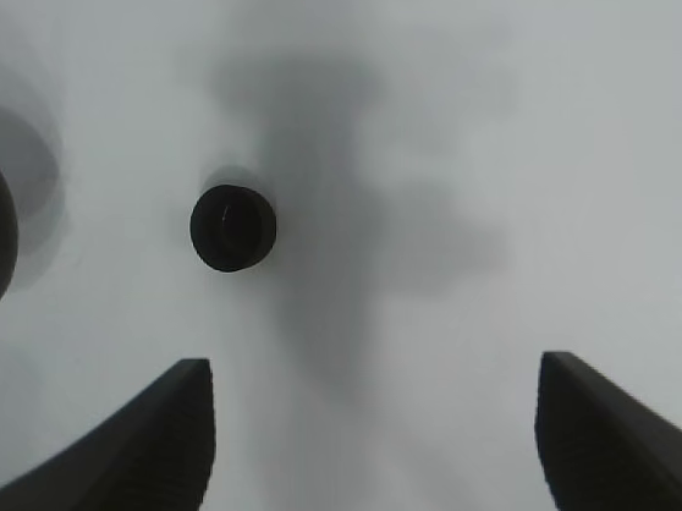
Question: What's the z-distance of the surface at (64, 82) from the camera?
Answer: 38.9 cm from the camera.

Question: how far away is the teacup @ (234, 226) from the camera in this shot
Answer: About 31.9 cm.

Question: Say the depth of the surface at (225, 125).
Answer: Depth: 35.3 cm.

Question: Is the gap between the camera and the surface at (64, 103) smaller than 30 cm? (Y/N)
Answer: N

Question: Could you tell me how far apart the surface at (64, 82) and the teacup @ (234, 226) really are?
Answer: About 16.6 cm apart.

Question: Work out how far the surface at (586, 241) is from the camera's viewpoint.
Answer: About 29.2 cm from the camera.

